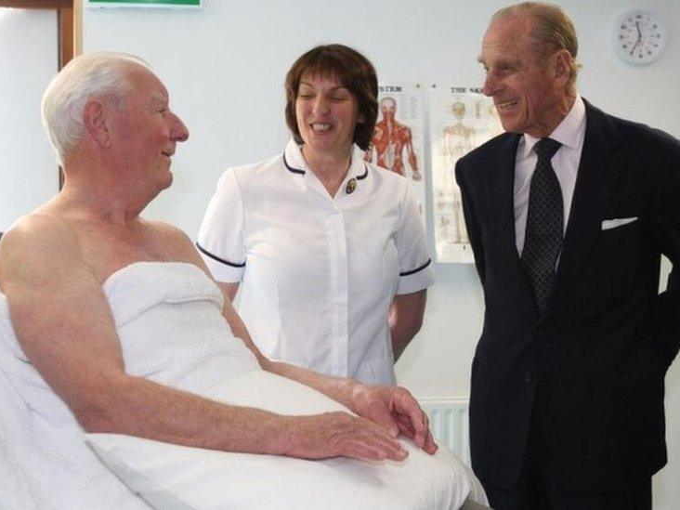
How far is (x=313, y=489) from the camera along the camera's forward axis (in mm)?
1430

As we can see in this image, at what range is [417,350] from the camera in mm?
4078

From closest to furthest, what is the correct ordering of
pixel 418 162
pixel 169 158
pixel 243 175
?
pixel 169 158
pixel 243 175
pixel 418 162

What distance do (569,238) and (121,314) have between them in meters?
0.93

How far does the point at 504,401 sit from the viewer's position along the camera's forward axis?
2.26 meters

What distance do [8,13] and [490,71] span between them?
7.75ft

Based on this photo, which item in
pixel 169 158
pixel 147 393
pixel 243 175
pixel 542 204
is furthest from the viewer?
pixel 243 175

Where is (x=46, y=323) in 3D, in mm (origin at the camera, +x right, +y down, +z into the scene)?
(-405, 95, 1571)

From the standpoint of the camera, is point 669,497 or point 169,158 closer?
point 169,158

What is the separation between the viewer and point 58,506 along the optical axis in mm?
1563

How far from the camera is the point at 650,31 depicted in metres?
4.20

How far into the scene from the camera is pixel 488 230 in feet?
7.69

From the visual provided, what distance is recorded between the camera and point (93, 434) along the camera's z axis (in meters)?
1.56

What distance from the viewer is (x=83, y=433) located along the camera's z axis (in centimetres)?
160

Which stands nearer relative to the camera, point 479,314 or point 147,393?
point 147,393

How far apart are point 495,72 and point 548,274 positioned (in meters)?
0.44

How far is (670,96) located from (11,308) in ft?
10.6

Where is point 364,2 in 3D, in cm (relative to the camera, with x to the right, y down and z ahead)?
(9, -90, 401)

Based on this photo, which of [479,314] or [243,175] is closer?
[243,175]

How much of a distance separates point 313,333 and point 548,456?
60 centimetres

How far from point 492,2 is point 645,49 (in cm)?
61

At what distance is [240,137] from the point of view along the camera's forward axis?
3944 mm

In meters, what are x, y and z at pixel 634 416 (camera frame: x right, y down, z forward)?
(0.58, 0.32, 2.24)
